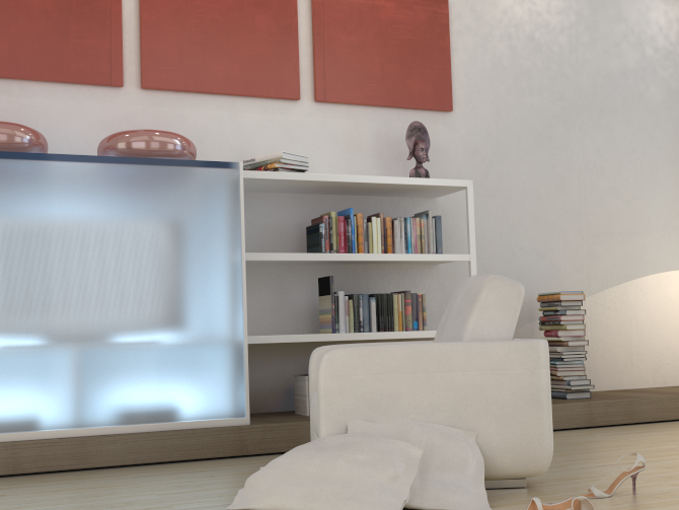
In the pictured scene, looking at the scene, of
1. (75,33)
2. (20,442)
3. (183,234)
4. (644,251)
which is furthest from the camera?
(644,251)

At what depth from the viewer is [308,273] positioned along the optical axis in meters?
5.64

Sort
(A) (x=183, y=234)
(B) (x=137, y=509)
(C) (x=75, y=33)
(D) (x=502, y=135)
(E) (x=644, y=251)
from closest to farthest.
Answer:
1. (B) (x=137, y=509)
2. (A) (x=183, y=234)
3. (C) (x=75, y=33)
4. (D) (x=502, y=135)
5. (E) (x=644, y=251)

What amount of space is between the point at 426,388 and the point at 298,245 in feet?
7.77

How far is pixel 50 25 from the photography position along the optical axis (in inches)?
200

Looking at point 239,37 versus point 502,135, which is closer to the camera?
point 239,37

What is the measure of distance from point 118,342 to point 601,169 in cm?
390

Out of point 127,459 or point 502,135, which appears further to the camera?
point 502,135

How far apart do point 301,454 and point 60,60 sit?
118 inches

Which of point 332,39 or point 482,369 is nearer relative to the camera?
point 482,369

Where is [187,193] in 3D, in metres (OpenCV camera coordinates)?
(-0.79, -0.32, 4.67)

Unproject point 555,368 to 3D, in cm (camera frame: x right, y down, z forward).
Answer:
(141, 74, 589)

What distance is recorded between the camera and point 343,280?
5.73 meters

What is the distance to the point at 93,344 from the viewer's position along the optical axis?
173 inches

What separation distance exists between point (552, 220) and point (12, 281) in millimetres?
3794

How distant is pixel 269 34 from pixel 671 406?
348cm

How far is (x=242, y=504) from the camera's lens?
10.5 feet

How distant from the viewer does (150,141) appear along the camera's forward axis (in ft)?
15.4

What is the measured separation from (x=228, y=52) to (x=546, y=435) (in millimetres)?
3193

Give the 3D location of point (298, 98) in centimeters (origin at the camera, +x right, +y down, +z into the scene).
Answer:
(-26, -98, 568)

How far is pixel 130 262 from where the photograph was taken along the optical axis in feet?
14.8

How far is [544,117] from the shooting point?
650cm

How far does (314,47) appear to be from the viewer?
18.9ft
